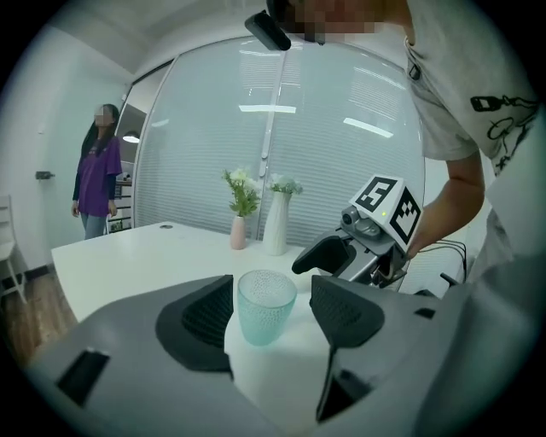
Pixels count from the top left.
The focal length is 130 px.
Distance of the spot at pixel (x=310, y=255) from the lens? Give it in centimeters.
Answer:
The camera is 22.2 cm from the spot at pixel (x=310, y=255).
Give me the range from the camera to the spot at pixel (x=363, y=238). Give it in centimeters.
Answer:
It's 15.5 cm away.
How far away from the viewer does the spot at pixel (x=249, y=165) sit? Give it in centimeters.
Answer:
It's roughly 65.9 cm from the lens.
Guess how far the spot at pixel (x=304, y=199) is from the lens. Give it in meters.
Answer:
Roughly 0.656 m.
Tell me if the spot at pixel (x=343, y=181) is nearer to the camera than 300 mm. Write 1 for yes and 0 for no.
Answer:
0
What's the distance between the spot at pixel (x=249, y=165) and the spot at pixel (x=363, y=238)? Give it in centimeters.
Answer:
Around 64.3 cm.
